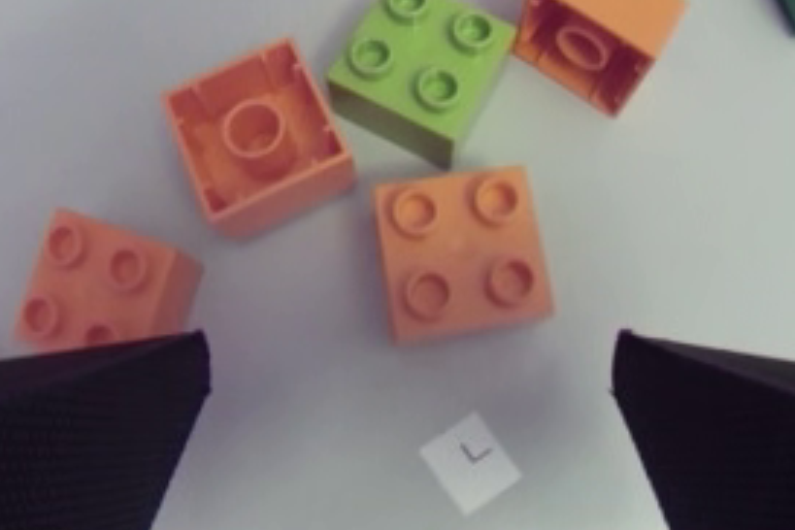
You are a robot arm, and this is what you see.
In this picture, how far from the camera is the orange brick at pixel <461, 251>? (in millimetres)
127 millimetres.
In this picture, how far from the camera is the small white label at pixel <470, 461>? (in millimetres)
132 millimetres.
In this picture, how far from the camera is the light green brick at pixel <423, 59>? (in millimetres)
141 millimetres.
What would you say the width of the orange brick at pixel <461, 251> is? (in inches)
1.3 inches.
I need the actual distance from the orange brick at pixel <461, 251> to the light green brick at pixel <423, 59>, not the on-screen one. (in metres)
0.043 metres.
